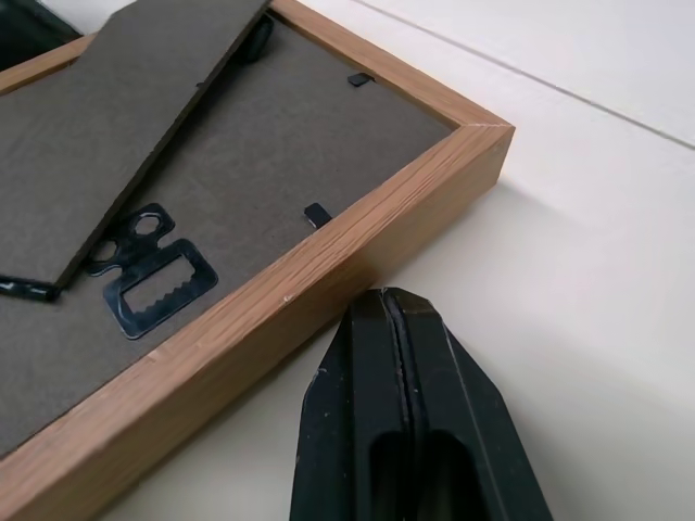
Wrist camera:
whats closer to the camera the spot at <441, 378> or the spot at <454, 257>
a) the spot at <454, 257> b) the spot at <441, 378>
b) the spot at <441, 378>
Estimate the distance that separates the spot at <454, 257> and the spot at <441, 378>. Roughly is fine.
2 inches
Does the gap between the lens and the spot at <248, 155> exceed 9 inches?
a) No b) Yes
a) No
